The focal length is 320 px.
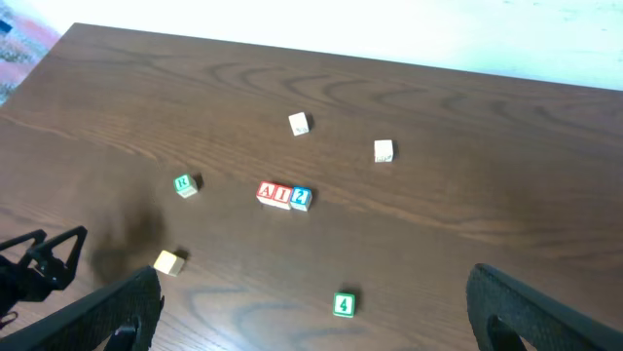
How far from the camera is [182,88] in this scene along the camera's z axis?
0.74 meters

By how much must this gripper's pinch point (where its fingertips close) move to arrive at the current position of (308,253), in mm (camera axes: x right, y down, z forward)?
(-1, 97, 435)

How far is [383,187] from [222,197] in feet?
0.98

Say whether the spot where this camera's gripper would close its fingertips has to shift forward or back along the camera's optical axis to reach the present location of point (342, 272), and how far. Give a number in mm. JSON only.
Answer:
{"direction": "forward", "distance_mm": 414}

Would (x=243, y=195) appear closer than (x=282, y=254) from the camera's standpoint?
No

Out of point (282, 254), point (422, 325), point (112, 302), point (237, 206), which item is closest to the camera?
point (112, 302)

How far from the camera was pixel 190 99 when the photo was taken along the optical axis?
28.21 inches

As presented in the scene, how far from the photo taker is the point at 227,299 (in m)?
0.51

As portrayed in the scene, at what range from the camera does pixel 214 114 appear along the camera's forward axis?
2.258 ft

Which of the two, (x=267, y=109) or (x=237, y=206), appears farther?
(x=267, y=109)

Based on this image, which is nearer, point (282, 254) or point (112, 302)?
point (112, 302)

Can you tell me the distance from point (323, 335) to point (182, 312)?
0.23 m

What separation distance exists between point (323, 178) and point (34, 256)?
1.409 feet

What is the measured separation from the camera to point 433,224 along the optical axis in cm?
52.1

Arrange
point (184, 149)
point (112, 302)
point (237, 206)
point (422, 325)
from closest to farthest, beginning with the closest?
point (112, 302), point (422, 325), point (237, 206), point (184, 149)

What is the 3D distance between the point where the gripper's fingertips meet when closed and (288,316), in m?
0.44

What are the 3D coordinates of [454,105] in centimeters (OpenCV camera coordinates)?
(28.5, -13.4, 61.6)

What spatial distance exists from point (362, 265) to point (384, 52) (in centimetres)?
45.7

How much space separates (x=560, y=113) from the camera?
57.5 cm

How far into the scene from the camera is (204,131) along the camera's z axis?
2.206ft

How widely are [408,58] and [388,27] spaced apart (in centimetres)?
8.4

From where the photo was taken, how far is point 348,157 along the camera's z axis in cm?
59.8

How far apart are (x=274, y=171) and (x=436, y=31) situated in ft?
1.36

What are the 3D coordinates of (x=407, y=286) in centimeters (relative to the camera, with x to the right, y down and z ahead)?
(15.2, 17.2, 48.5)

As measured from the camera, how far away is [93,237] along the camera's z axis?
598 millimetres

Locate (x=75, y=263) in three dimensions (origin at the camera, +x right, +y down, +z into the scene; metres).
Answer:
(-0.326, 0.125, 0.437)

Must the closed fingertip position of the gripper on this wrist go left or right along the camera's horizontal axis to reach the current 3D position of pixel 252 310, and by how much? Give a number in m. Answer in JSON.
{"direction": "left", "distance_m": 0.089}
